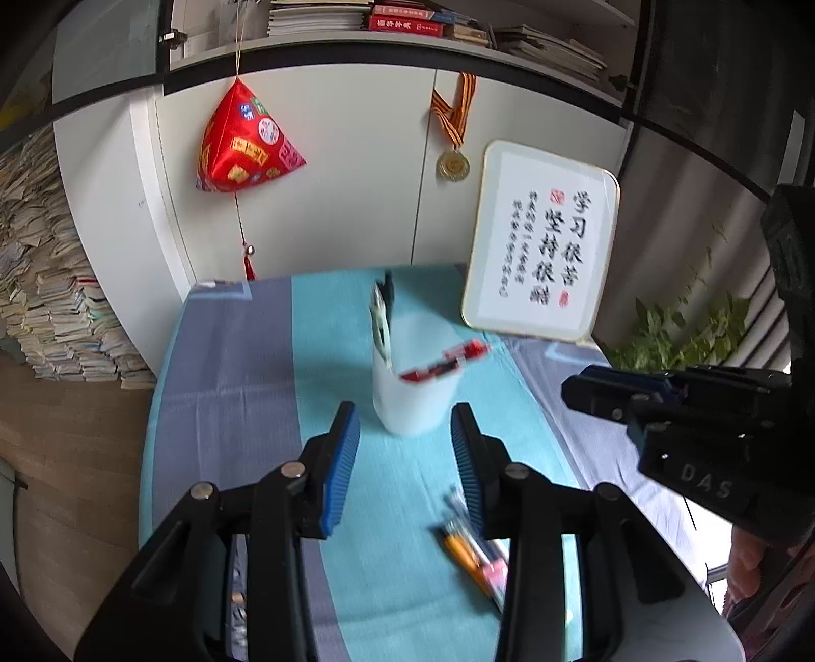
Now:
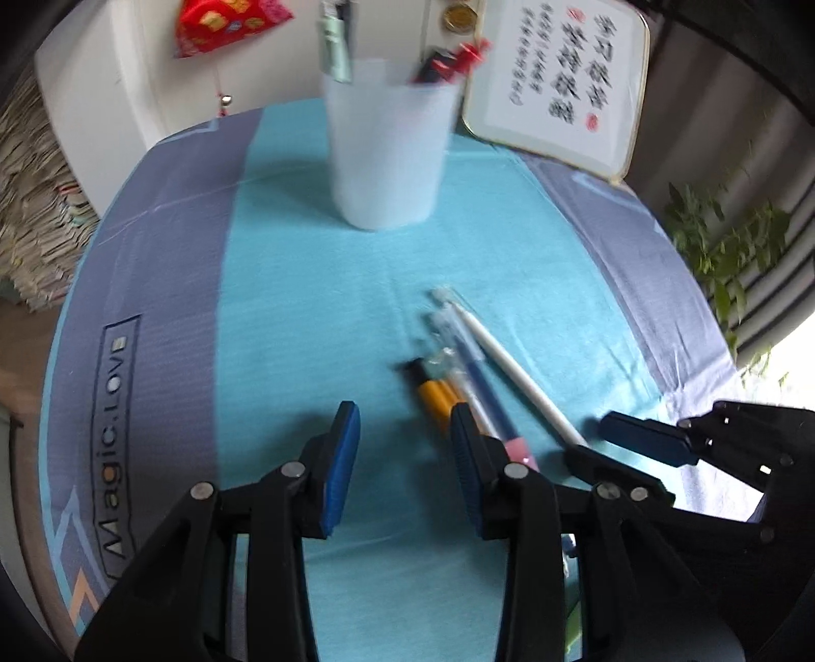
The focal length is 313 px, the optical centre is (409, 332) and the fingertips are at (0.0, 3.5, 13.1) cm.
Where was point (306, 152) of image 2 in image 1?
[343, 353]
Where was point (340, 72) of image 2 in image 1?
[387, 347]
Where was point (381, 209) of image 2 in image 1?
[410, 424]
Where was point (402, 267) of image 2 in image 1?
[427, 465]
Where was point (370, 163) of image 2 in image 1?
[403, 399]
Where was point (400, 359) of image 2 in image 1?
[431, 524]
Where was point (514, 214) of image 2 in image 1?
[499, 406]
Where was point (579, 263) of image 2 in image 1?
[543, 438]
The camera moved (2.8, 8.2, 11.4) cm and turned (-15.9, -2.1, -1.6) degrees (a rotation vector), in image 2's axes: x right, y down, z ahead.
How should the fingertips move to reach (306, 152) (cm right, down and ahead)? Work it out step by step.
Match in image 1: (343, 353)
Lens distortion: too large to triangulate
Estimated depth ≈ 23.1 cm
Right of the camera ≈ -9.1 cm
Down from the camera ≈ -15.9 cm
From the fingertips = (right, down, depth) − fingertips = (-9.1, -15.9, 23.1) − (0.0, 3.5, 13.1) = (-9.1, -19.4, 10.0) cm
If I closed now, would that point be between the fingertips? no
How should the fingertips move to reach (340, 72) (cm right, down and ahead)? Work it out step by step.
Match in image 1: (387, 347)
Lens distortion: too large to triangulate
Estimated depth ≈ 11.2 cm
Right of the camera ≈ -3.4 cm
Down from the camera ≈ -12.9 cm
From the fingertips = (right, down, depth) − fingertips = (-3.4, -12.9, 11.2) − (0.0, 3.5, 13.1) = (-3.4, -16.4, -1.9) cm
If I closed now, would that point be between the fingertips? no
